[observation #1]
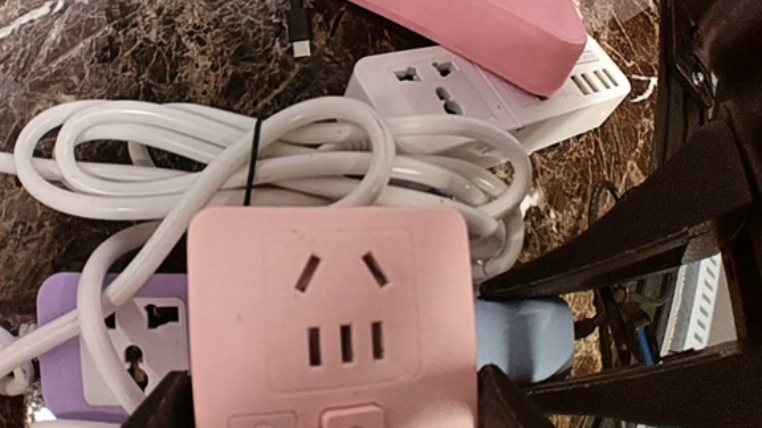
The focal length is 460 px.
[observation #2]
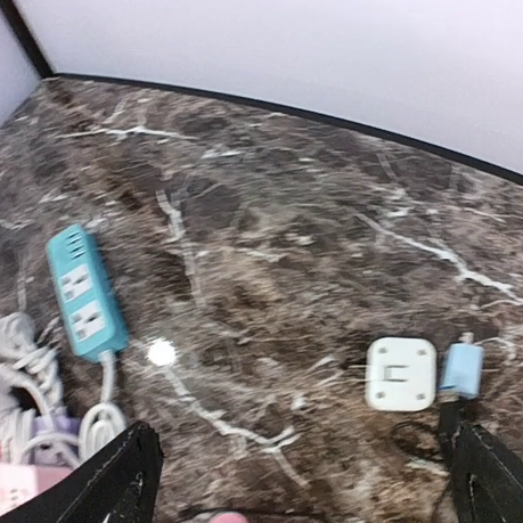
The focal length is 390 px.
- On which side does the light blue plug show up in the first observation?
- Right
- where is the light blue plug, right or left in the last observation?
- Left
